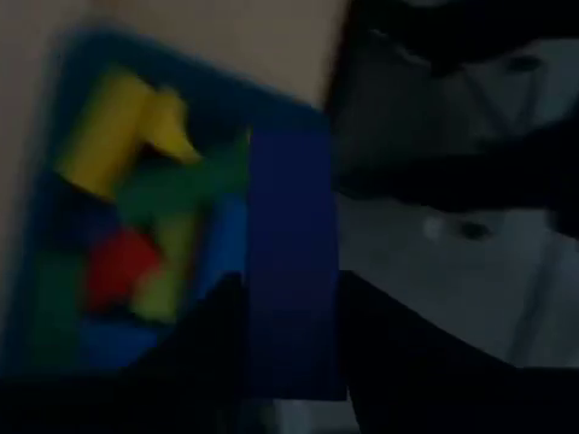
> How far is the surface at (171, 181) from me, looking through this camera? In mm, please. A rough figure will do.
Approximately 185 millimetres.
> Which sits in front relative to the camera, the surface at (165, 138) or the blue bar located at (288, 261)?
The nearer one is the blue bar located at (288, 261).
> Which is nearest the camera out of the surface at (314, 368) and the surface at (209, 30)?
That would be the surface at (314, 368).
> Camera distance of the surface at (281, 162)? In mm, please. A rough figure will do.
110 millimetres or so.
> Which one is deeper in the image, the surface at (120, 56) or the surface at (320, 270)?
It would be the surface at (120, 56).
